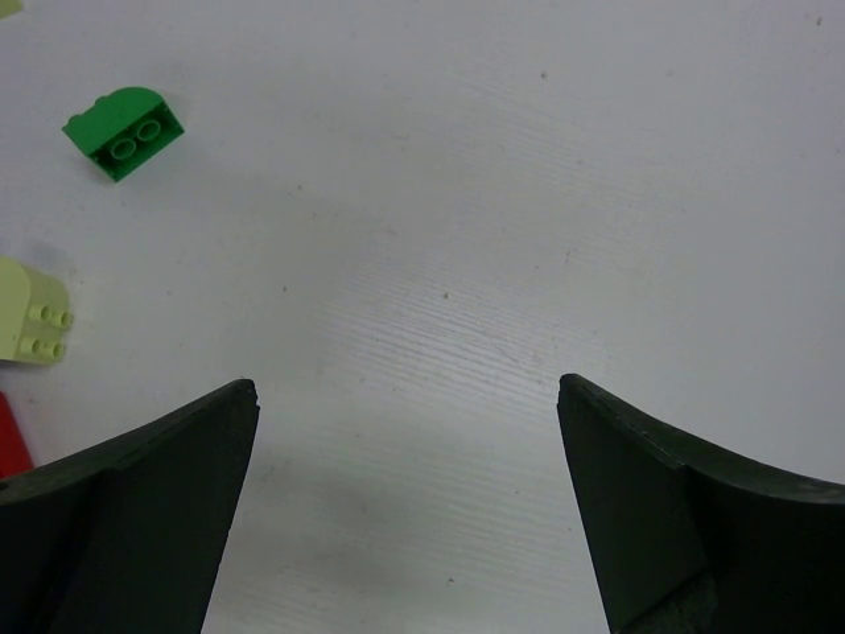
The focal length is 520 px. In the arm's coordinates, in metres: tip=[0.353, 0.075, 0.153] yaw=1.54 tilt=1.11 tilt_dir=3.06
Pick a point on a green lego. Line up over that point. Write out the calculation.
Green lego: at (127, 124)
Where the gripper would land: (392, 415)
Offset right in the picture ≈ -0.133 m
Offset up in the picture ≈ 0.140 m
Picture right, in the arm's axes = (cos(yaw), sin(yaw)) = (cos(1.54), sin(1.54)) = (0.031, 1.000)
Picture up, in the arm's axes = (-sin(yaw), cos(yaw)) = (-1.000, 0.031)
Move = offset right × picture right + offset up × picture up = -0.133 × (0.031, 1.000) + 0.140 × (-1.000, 0.031) = (-0.144, -0.129) m
New position = tip + move = (0.353, 0.075) + (-0.144, -0.129) = (0.209, -0.054) m
Distance to move = √((-0.144)² + (-0.129)²) = 0.193 m
Lined up already (within 0.02 m)? 0.193 ≥ 0.02, so no
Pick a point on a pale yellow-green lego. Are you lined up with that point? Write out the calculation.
Pale yellow-green lego: at (36, 316)
Where the gripper would land: (392, 415)
Offset right in the picture ≈ -0.166 m
Offset up in the picture ≈ 0.044 m
Picture right, in the arm's axes = (cos(yaw), sin(yaw)) = (cos(1.54), sin(1.54)) = (0.031, 1.000)
Picture up, in the arm's axes = (-sin(yaw), cos(yaw)) = (-1.000, 0.031)
Move = offset right × picture right + offset up × picture up = -0.166 × (0.031, 1.000) + 0.044 × (-1.000, 0.031) = (-0.049, -0.165) m
New position = tip + move = (0.353, 0.075) + (-0.049, -0.165) = (0.304, -0.090) m
Distance to move = √((-0.049)² + (-0.165)²) = 0.172 m
Lined up (within 0.02 m)? 0.172 ≥ 0.02, so no
